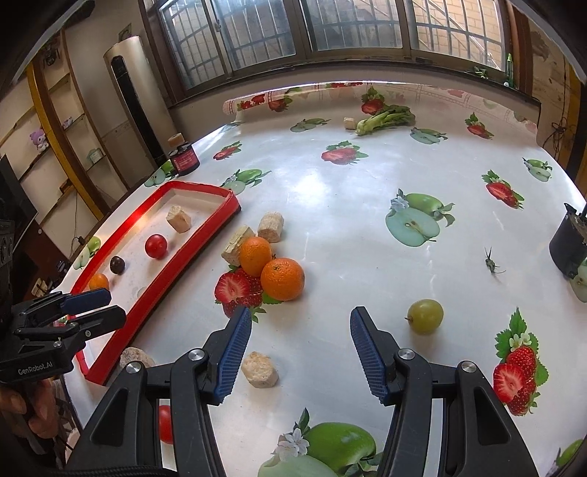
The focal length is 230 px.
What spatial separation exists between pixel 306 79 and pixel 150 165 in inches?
64.87

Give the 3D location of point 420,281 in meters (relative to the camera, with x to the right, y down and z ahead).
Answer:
(0.105, 0.025, 0.174)

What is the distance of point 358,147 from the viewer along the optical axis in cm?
34.3

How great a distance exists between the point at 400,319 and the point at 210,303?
0.563 ft

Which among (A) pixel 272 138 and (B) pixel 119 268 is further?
(A) pixel 272 138

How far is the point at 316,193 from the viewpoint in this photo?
0.279 meters

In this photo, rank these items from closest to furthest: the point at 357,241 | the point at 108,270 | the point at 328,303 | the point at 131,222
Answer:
the point at 328,303 → the point at 357,241 → the point at 108,270 → the point at 131,222

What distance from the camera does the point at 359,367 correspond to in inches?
5.64

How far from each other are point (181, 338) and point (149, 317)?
0.060 metres

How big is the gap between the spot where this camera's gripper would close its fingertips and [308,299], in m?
0.059

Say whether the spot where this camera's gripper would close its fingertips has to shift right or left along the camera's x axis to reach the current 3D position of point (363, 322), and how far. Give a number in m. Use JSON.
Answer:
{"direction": "right", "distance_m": 0.029}

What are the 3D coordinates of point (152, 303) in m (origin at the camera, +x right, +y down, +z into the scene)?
(-0.157, 0.055, 0.200)

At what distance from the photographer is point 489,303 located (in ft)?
0.464

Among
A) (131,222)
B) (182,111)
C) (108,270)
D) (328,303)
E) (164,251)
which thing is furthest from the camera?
(182,111)

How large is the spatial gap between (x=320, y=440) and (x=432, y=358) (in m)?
0.098

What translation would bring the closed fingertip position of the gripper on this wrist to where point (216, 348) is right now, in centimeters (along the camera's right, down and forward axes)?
(-3.4, 0.2, -4.9)

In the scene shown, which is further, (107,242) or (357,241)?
(107,242)

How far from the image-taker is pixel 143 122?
1308 millimetres

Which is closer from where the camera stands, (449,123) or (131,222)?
(131,222)

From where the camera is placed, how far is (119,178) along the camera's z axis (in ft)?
4.863

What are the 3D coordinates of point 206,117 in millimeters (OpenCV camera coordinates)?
(-783, -1146, 1544)

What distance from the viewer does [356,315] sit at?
4.32 inches

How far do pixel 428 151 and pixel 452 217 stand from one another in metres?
0.168

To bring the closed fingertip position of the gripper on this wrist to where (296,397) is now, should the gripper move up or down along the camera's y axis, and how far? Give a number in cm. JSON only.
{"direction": "down", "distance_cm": 6.7}

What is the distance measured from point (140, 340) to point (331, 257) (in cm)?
22.3

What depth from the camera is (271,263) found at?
0.607ft

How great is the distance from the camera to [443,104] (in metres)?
0.369
